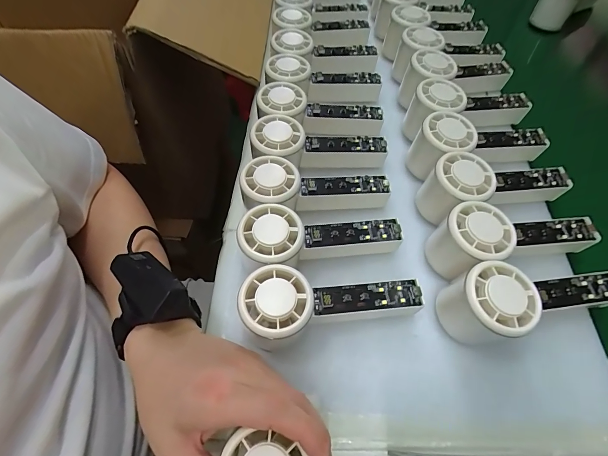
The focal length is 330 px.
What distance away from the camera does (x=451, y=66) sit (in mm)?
398

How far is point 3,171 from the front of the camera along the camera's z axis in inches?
8.47

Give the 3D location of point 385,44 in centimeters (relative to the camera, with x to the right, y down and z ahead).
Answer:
(12.1, -27.1, 49.3)

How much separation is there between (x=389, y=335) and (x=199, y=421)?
0.544ft

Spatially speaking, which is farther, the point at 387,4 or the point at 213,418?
the point at 387,4

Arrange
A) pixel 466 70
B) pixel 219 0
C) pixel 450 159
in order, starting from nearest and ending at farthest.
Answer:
pixel 450 159 → pixel 466 70 → pixel 219 0

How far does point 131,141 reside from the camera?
478 mm

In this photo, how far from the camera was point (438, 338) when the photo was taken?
296 millimetres

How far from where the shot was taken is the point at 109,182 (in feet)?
1.215

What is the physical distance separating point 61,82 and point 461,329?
0.552 metres

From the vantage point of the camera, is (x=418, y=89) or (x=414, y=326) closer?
(x=414, y=326)

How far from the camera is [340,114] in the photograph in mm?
399

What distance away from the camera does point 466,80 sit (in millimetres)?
426

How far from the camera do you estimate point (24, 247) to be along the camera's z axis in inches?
8.74

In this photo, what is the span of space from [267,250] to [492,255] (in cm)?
18.2

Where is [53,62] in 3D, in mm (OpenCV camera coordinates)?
(-322, -212, 428)

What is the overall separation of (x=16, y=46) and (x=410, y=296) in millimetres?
558

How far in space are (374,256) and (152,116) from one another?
0.404m

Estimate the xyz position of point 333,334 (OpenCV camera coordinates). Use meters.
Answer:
(0.026, 0.092, 0.289)

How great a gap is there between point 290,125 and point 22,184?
0.232 metres

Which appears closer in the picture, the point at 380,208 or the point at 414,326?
the point at 414,326

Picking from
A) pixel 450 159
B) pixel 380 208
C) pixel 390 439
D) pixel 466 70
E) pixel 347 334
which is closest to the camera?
pixel 390 439

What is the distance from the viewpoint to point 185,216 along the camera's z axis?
2.499ft
